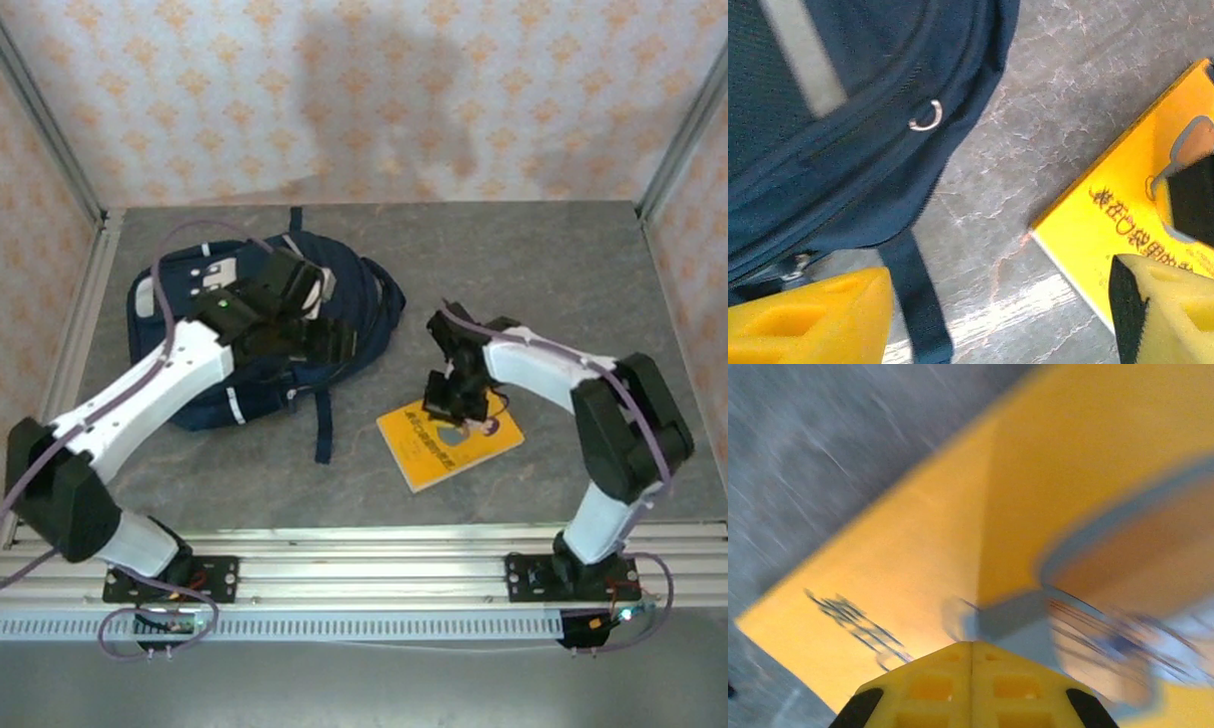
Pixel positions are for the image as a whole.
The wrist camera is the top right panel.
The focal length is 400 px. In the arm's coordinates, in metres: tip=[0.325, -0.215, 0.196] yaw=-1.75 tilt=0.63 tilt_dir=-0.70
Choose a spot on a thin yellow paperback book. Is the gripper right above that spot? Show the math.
Thin yellow paperback book: pixel (1120, 210)
Going straight down, the gripper lands at: (910, 204)
Gap right in the image ≈ 0.155 m
Gap up in the image ≈ -0.010 m
Image right, in the arm's axes = (cos(yaw), sin(yaw)) = (cos(-1.75), sin(-1.75)) = (-0.178, -0.984)
Image up, in the arm's axes = (-sin(yaw), cos(yaw)) = (0.984, -0.178)
Move = gap right × image right + gap up × image up = 0.155 × (-0.178, -0.984) + (-0.010) × (0.984, -0.178) = (-0.037, -0.151) m
New position = tip + move = (0.325, -0.215) + (-0.037, -0.151) = (0.288, -0.366) m
Distance to move = √((-0.037)² + (-0.151)²) = 0.155 m
Lined up (within 0.02 m)? 0.155 ≥ 0.02, so no
